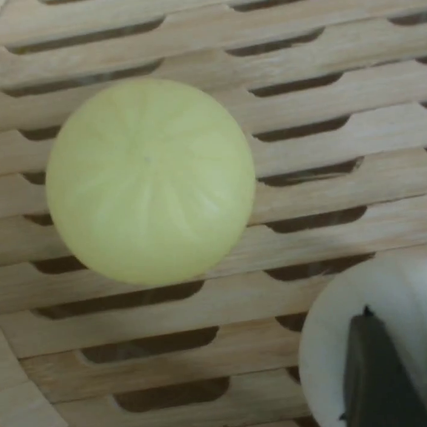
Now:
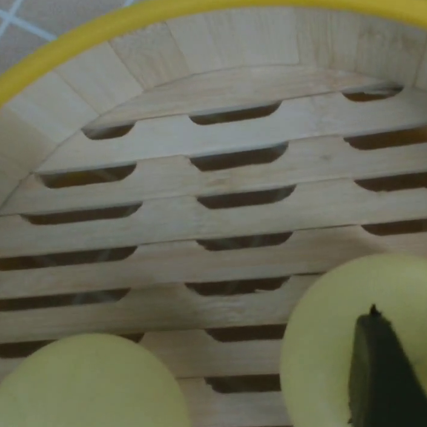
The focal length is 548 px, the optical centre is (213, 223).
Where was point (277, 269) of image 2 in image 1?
[312, 22]
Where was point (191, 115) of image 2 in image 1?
out of view
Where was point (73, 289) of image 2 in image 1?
[103, 65]
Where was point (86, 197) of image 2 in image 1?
out of view
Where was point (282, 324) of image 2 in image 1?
[323, 69]
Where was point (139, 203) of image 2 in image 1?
out of view
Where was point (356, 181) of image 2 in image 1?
out of view
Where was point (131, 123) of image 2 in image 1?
out of view
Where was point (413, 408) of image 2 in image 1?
on the gripper
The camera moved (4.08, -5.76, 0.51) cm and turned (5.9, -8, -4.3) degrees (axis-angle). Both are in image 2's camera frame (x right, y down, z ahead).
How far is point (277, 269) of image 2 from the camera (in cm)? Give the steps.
Same point in image 1: (312, 22)
Lens distortion: small
Without the rotation = (312, 22) rotated by (-5.9, 8, 4.3) degrees = (402, 89)
Parallax in y = 89 - 269 = -180 px
Pixels from centre = 89 - 223 = -134 px
Depth = (focal length × move down - pixels from centre × move ahead) / parallax = (548 × (-5.76) - (-134) × 0.51) / (-180) = (-3156.48 - (-68.34)) / (-180) = -3088.14 / (-180) = 17.2 cm
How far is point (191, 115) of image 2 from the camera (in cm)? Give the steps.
Same point in image 1: out of view, so can't triangulate
Depth ≈ 18.8 cm
